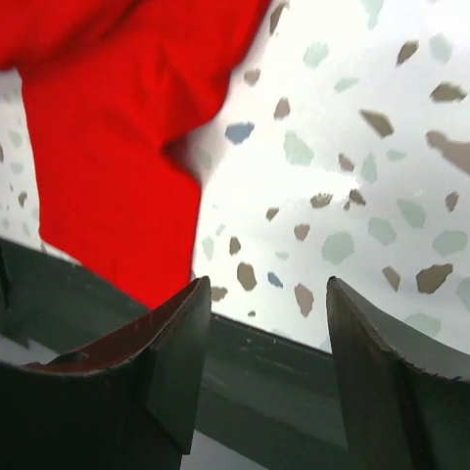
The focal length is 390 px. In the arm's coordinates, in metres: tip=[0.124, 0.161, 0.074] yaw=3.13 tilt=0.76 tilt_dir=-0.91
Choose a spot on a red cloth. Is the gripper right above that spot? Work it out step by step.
Red cloth: at (122, 75)
Spot straight below the gripper: (335, 240)
Offset right in the image ≈ -0.143 m
Offset up in the image ≈ 0.088 m
Image right, in the arm's axes = (cos(yaw), sin(yaw)) = (cos(3.13), sin(3.13)) = (-1.000, 0.012)
Image up, in the arm's axes = (-sin(yaw), cos(yaw)) = (-0.012, -1.000)
Move = offset right · image right + offset up · image up = -0.143 · (-1.000, 0.012) + 0.088 · (-0.012, -1.000) = (0.142, -0.090) m
New position = tip + move = (0.124, 0.161) + (0.142, -0.090) = (0.266, 0.071) m
Length of the move = √(0.142² + (-0.090)²) = 0.168 m
Lined up (within 0.02 m)? 0.168 ≥ 0.02, so no
